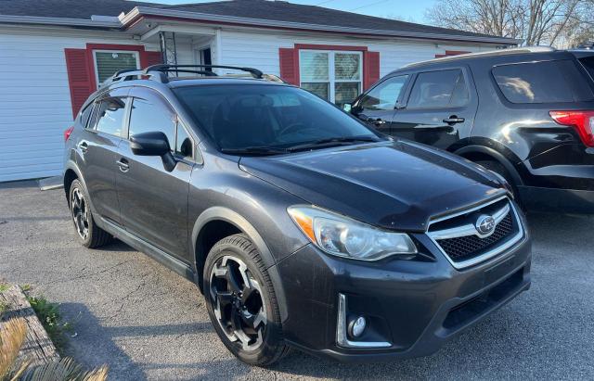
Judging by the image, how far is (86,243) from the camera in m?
4.96

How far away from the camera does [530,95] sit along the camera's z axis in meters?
4.35

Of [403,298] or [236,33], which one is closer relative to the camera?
[403,298]

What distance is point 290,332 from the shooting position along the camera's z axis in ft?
7.82

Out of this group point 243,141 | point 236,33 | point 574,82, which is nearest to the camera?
point 243,141

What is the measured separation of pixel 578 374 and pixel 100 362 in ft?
9.15

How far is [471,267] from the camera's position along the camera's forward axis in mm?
2314

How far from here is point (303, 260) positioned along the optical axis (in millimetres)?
2254

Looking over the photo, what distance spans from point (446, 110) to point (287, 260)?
348cm

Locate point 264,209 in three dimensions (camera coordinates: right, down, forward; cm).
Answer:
(-17, 10, 246)

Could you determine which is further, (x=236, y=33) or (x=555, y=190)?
(x=236, y=33)

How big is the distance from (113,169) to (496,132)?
3629 mm

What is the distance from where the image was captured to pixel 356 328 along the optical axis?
2229mm

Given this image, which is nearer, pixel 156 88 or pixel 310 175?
pixel 310 175

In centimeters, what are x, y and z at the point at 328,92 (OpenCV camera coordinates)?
(82, -261, 1212)

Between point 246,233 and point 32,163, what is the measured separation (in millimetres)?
9510

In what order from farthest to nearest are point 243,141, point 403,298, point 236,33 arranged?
point 236,33 > point 243,141 > point 403,298

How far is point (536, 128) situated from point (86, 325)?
4124mm

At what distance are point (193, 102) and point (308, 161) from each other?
112 centimetres

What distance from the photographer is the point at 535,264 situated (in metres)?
4.11

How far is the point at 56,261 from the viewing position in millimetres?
4645

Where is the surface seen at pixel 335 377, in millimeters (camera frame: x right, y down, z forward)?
(221, 1073, 2615)

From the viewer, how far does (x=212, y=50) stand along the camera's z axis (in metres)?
10.3
